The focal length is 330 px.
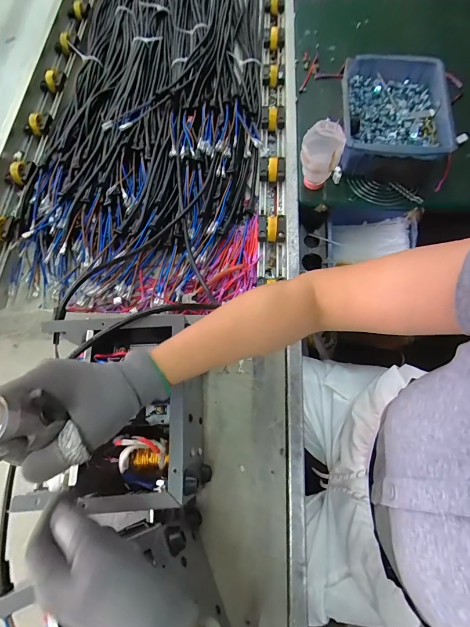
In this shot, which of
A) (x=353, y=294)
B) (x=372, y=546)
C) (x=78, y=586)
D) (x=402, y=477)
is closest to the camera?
(x=78, y=586)

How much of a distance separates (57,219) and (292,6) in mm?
798

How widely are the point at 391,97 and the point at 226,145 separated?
0.341 m

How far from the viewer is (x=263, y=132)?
0.763m

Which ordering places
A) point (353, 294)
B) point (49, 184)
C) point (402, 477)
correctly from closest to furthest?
point (402, 477) < point (353, 294) < point (49, 184)

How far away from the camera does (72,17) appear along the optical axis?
93.3cm

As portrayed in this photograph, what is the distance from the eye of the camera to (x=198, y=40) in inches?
35.40

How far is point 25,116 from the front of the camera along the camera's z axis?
765mm

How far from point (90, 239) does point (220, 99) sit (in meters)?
0.454

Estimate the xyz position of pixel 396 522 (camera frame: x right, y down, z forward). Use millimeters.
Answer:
(130, 168, 269)

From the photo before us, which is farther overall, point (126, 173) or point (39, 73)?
point (39, 73)

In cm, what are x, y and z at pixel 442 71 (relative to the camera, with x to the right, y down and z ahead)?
(40.2, -46.9, 64.6)

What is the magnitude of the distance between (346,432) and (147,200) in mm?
600

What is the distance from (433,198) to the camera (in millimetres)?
603

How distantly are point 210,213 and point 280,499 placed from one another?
1.741 ft

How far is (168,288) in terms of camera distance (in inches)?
25.90

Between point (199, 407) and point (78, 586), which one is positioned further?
point (199, 407)

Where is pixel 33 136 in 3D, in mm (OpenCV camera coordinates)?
(-468, -410, 775)

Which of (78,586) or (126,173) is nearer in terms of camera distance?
(78,586)

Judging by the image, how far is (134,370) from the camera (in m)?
0.297

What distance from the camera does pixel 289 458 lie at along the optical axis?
1.561 feet

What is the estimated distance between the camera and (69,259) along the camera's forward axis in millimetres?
681

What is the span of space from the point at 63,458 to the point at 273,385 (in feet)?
1.091
